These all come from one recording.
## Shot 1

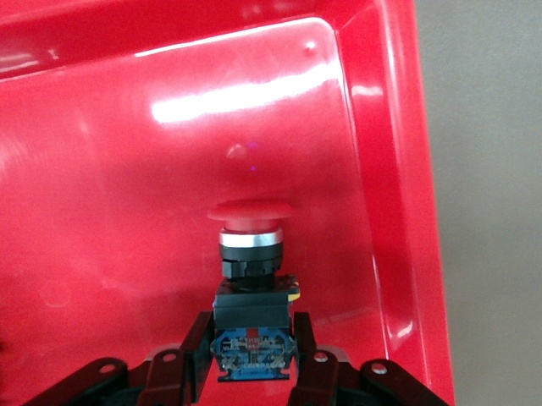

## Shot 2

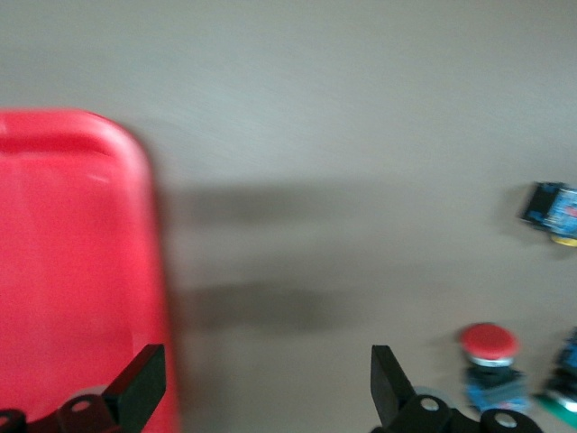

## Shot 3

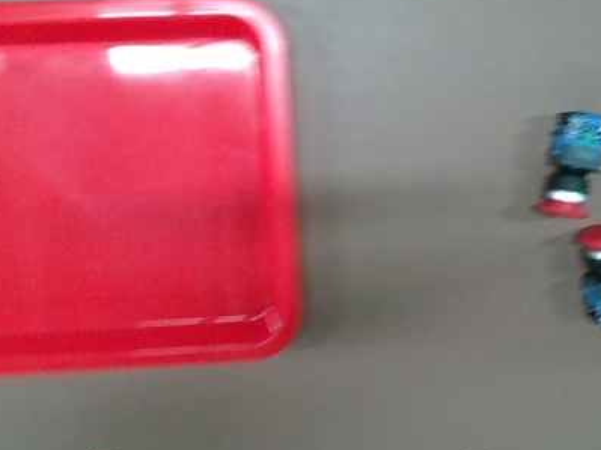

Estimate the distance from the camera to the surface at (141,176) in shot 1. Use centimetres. about 16.2 cm
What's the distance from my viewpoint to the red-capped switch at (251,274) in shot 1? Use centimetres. about 13.8 cm
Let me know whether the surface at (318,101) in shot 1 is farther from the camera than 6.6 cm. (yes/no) yes
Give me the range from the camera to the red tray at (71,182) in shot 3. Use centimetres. about 44.7 cm
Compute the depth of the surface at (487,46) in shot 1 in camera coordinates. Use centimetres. about 15.8 cm
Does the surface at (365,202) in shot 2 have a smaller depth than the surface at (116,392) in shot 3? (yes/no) yes
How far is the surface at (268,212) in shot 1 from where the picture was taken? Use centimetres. about 14.2 cm
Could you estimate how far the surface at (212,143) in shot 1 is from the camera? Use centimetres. about 16.1 cm
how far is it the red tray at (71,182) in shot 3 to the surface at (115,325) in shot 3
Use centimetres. about 11.6 cm
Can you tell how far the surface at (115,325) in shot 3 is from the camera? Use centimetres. about 46.8 cm
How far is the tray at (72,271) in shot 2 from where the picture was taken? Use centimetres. about 23.9 cm
